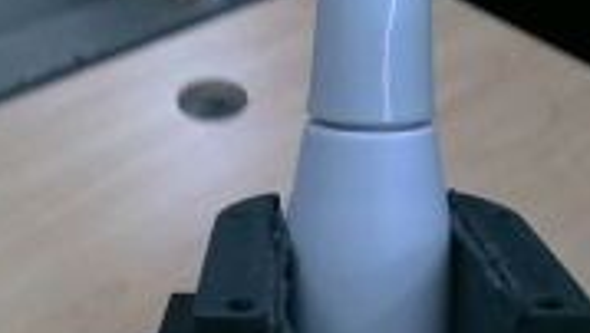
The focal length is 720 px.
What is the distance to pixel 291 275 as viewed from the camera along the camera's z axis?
0.312 ft

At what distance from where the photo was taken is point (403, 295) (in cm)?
9.1

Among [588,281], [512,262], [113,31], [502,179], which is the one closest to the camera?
[512,262]

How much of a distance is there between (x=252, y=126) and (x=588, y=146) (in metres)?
0.223

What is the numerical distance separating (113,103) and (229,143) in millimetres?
90

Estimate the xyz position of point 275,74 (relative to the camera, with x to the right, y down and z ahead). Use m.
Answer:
(-0.015, -0.066, 0.526)

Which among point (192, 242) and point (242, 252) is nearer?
point (242, 252)

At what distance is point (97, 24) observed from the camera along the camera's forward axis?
5.527 ft

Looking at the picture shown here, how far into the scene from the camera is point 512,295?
0.253 ft

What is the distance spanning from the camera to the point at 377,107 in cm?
9.1

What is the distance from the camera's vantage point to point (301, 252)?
3.71 inches

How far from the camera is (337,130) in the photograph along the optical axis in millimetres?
93

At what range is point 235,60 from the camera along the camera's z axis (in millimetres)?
536

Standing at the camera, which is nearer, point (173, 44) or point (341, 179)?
point (341, 179)

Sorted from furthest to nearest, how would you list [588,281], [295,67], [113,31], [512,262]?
[113,31] > [295,67] > [588,281] > [512,262]

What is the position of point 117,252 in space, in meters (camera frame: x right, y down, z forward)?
(-0.098, 0.048, 0.390)

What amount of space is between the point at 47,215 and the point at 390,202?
0.353m

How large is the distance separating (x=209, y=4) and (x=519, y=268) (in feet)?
5.976

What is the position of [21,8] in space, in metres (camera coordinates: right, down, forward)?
(-0.656, -0.377, 1.721)

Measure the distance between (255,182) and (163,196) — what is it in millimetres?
56

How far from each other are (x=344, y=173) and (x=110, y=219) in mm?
338

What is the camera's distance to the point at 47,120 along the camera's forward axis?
0.472m

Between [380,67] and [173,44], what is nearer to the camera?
[380,67]
